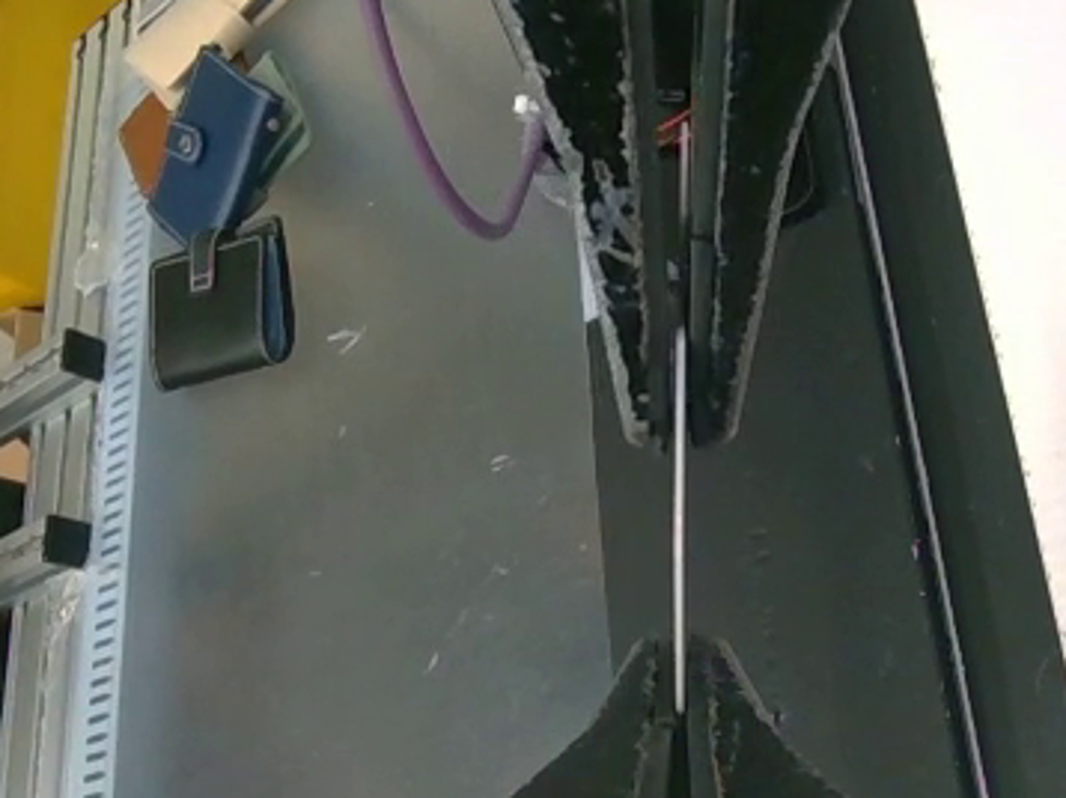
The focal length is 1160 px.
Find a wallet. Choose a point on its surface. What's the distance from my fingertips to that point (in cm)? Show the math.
Where the fingertips would meet: at (682, 667), depth ≈ 14.9 cm
Wallet: at (218, 293), depth ≈ 61.9 cm
Ahead = object depth − fingertip depth = 61.9 − 14.9 = 47.0 cm
Right of the fingertips ≈ -25.3 cm
Down from the fingertips ≈ -14.4 cm
Total distance = √(ahead² + right² + down²) = √(47.0² + (-25.3)² + (-14.4)²) = 55.3 cm
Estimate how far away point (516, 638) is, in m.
0.474
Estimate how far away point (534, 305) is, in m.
0.516
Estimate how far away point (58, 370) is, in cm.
71.5
